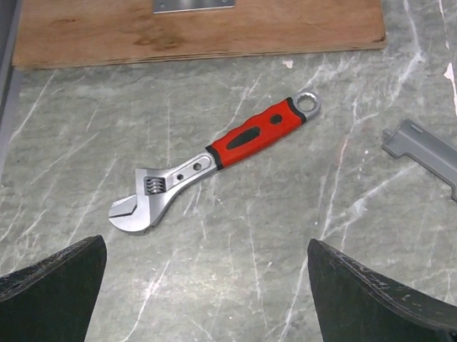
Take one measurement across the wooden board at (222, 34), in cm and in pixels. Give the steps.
True span ≈ 43.9 cm
Edge pixels: (18, 34), (385, 34)
Apparent span = 385 - 18 = 367 px
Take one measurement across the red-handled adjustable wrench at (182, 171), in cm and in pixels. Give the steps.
True span ≈ 24.8 cm
Edge pixels: (111, 221), (301, 90)
Apparent span = sqrt((301 - 111)^2 + (221 - 90)^2) = 231 px
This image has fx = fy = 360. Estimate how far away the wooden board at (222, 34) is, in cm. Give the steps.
Distance = focal length * true span / apparent span = 360 * 43.9 / 367 = 43.1 cm
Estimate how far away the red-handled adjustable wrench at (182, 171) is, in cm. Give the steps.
Distance = focal length * true span / apparent span = 360 * 24.8 / 231 = 38.6 cm
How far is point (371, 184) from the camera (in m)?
0.372
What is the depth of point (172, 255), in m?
0.369
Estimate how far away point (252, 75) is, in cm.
41.8
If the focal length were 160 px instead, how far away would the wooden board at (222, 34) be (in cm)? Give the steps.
Distance = focal length * true span / apparent span = 160 * 43.9 / 367 = 19.1 cm
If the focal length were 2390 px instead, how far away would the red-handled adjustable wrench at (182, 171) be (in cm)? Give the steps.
Distance = focal length * true span / apparent span = 2390 * 24.8 / 231 = 256.6 cm
